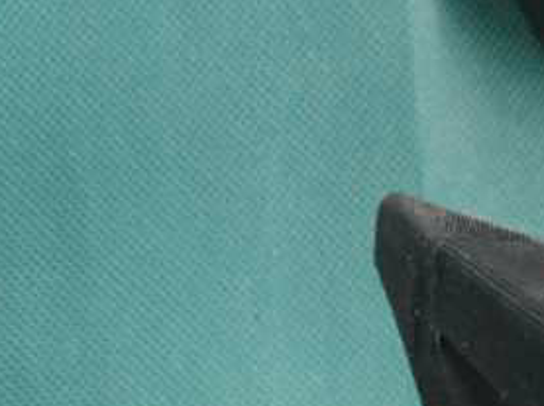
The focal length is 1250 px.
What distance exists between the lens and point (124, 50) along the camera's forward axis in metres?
0.216

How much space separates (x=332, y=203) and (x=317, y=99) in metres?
0.018

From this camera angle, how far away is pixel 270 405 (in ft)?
0.717

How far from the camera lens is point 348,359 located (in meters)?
0.221

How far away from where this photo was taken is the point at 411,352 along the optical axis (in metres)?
0.153

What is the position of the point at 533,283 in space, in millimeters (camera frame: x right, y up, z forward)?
(24, -7, 121)

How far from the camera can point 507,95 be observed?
0.226 meters

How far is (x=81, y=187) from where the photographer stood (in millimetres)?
214

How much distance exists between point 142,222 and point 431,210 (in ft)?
0.251

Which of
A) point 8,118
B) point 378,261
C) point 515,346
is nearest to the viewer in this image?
point 515,346

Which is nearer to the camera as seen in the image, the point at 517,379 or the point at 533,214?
the point at 517,379

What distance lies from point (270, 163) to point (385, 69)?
0.026 meters

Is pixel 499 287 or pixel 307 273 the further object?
pixel 307 273

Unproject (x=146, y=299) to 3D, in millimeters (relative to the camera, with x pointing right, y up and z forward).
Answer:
(-22, -17, 215)

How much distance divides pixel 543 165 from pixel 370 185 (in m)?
0.031

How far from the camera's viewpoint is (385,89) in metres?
0.222

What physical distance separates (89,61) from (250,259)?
0.146ft

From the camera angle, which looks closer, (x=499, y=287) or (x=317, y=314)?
(x=499, y=287)

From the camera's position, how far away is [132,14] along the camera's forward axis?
0.216m

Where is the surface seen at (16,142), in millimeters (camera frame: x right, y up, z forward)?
(-44, 10, 212)

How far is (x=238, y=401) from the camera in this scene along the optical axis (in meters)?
0.218

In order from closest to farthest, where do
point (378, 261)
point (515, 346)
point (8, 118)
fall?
point (515, 346), point (378, 261), point (8, 118)
